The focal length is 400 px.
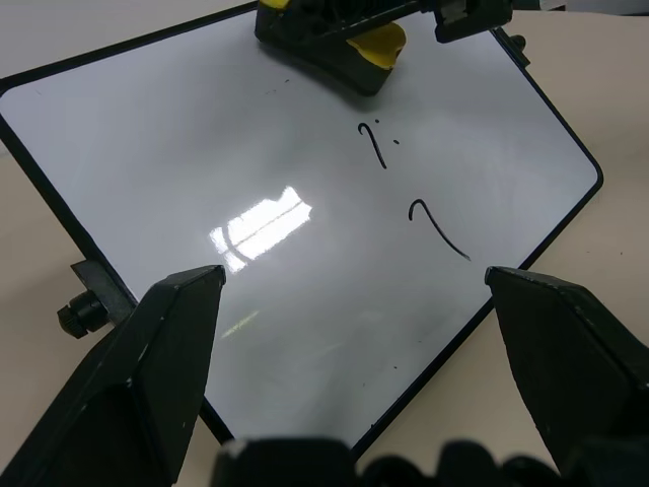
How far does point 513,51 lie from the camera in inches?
10.56

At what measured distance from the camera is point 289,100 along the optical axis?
19.3 cm

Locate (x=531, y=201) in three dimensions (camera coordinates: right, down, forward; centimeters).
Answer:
(12.6, -2.8, 24.3)

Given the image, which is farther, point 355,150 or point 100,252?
point 355,150

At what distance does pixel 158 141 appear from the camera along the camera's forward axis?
0.163 meters

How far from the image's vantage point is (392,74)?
0.722ft

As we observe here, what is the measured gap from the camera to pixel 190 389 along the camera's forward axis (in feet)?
0.258

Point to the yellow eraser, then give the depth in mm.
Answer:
(378, 42), 185 mm

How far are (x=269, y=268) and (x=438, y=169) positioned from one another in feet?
0.364

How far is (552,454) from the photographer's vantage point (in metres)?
0.071

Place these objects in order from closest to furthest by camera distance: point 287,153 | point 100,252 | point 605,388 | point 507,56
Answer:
1. point 605,388
2. point 100,252
3. point 287,153
4. point 507,56

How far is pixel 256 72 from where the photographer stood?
0.191 m

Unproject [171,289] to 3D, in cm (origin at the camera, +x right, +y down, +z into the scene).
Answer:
(-2.9, 0.8, 7.6)

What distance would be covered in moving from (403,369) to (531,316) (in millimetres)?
101

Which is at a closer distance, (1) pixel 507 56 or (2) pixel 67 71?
(2) pixel 67 71

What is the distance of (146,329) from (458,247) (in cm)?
17.5

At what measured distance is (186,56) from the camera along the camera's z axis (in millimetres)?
181

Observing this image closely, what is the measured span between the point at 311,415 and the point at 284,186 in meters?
0.096
